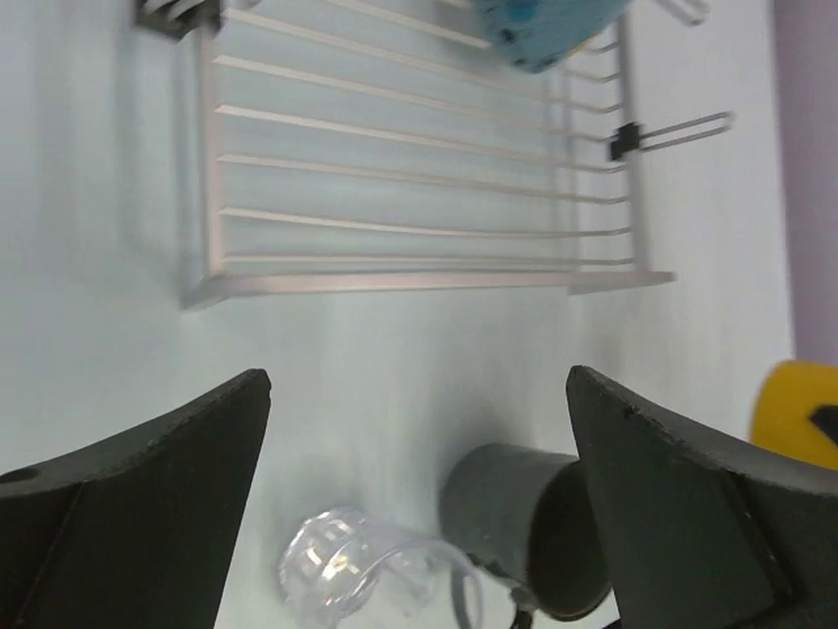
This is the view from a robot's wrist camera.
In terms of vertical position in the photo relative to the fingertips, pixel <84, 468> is further down.
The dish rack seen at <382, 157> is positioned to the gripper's left.
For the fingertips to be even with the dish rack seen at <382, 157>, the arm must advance 21.4 centimeters.
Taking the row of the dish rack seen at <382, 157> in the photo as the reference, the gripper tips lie below it.
